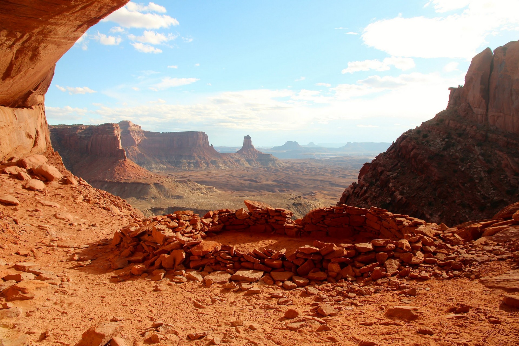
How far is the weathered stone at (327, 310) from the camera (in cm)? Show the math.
Opposite edges: (317, 310), (335, 310)
Actual size ≈ 36.7 cm
Size in pixels = 335 - 317 = 18 px
Focal length ≈ 270 px
Distance = focal length * actual size / size in pixels = 270 * 36.7 / 18 = 550.5 cm
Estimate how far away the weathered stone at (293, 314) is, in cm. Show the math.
Opposite edges: (284, 313), (301, 313)
Actual size ≈ 34.6 cm
Size in pixels = 301 - 284 = 17 px
Distance = focal length * actual size / size in pixels = 270 * 34.6 / 17 = 549.5 cm
